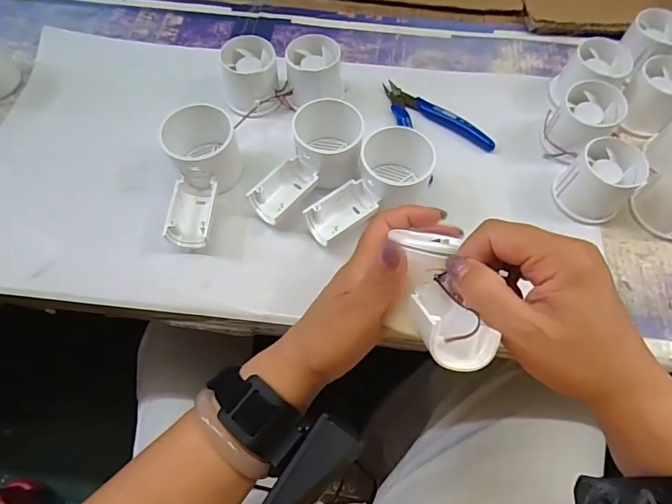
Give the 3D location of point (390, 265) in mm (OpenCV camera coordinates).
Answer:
(31, 8, 251)

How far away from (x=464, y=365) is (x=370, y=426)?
591mm

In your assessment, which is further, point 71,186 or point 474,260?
point 71,186

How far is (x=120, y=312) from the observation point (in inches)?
14.32

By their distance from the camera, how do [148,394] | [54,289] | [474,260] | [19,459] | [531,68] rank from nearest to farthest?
[474,260] → [54,289] → [531,68] → [148,394] → [19,459]

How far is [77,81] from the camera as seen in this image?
18.15 inches

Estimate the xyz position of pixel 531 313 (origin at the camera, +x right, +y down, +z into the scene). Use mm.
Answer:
(94, 29, 215)

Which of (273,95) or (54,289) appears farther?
(273,95)

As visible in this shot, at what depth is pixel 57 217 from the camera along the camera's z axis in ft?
1.304

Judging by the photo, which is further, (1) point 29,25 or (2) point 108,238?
(1) point 29,25

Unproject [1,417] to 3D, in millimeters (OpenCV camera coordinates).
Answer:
(-845, 419, 1134)

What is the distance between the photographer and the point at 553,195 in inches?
15.74

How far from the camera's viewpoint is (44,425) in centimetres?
122.4

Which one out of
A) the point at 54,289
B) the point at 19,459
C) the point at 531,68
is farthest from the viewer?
the point at 19,459

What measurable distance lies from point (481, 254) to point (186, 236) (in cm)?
23.8

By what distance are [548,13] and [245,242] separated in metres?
0.414

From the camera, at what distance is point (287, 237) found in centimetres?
38.5

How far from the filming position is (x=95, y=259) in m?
0.376

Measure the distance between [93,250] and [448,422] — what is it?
0.388 m

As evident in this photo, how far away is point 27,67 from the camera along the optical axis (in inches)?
18.28

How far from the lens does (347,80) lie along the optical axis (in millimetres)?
461

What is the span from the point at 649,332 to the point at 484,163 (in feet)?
0.629

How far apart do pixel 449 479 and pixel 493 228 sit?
1.025 ft
